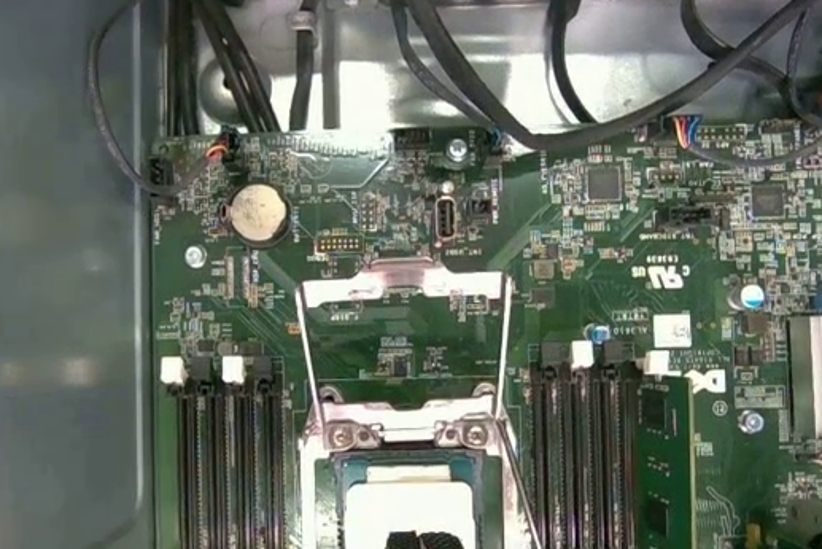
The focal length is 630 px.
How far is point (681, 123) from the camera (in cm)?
20.6
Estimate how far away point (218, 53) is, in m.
0.236
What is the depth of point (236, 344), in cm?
22.5
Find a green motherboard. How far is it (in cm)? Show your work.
Position in the image: (595, 303)
Endpoints: (155, 396), (798, 396)
Apparent size = 798 − 155 = 643 px
Real size ≈ 22.7 cm
Depth = focal length × real size / apparent size = 630 × 22.7 / 643 = 22.2 cm
